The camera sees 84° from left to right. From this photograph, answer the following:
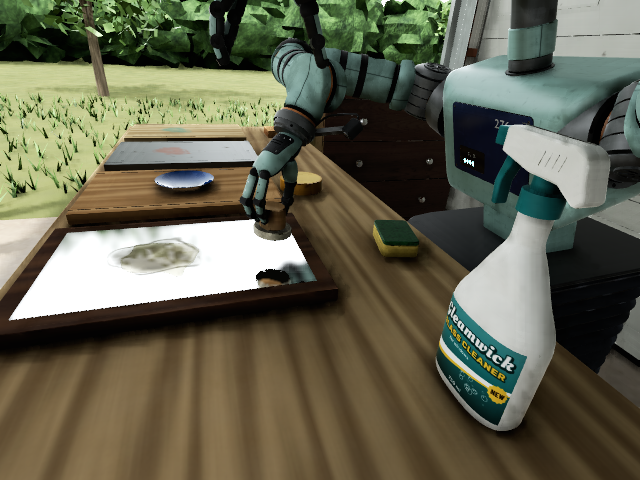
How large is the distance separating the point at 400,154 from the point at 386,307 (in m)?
1.468

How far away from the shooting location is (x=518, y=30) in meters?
0.530

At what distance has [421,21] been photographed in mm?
22840

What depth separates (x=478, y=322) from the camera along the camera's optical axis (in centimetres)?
33.0

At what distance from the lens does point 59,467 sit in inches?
11.53

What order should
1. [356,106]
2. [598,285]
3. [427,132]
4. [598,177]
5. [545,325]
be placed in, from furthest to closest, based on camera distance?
1. [427,132]
2. [356,106]
3. [598,285]
4. [545,325]
5. [598,177]

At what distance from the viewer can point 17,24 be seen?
16568 mm

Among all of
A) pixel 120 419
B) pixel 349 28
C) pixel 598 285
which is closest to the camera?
pixel 120 419

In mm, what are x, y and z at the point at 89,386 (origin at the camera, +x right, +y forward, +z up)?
(-234, 363, -149)

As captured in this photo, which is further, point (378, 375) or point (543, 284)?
point (378, 375)

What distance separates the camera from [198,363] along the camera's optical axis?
39.8 centimetres

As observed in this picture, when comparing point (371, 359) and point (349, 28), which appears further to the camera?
point (349, 28)

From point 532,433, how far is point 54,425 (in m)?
0.446

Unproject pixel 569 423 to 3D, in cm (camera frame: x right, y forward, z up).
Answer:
(24.9, 35.7, -18.3)

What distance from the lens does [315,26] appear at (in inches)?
13.77

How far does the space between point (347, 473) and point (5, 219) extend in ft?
10.171

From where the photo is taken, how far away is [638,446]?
0.339 meters

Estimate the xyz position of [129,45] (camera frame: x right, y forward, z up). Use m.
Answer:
(-10.420, 19.570, 10.638)

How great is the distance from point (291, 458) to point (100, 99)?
30.343ft

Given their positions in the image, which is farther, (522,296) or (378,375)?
(378,375)

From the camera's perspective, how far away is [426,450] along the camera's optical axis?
0.323 meters

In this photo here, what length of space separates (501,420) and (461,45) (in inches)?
94.17
